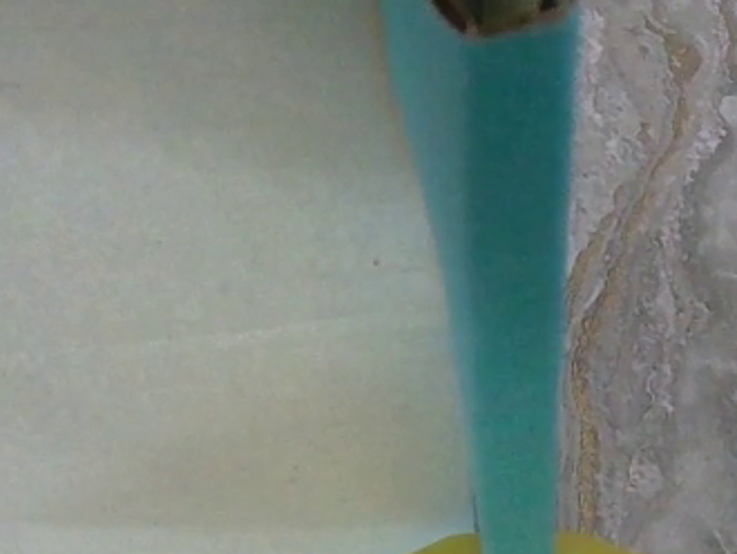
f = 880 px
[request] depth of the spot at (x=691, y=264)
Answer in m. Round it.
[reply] It's about 0.16 m away.
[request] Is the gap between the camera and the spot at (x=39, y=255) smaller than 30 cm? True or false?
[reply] true
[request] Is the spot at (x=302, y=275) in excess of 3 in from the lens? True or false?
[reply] true
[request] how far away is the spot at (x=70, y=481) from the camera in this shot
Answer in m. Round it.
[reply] Looks like 0.15 m.
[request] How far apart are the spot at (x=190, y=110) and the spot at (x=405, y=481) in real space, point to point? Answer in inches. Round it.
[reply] ~3 in
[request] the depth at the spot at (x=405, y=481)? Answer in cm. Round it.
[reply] Maybe 15 cm.
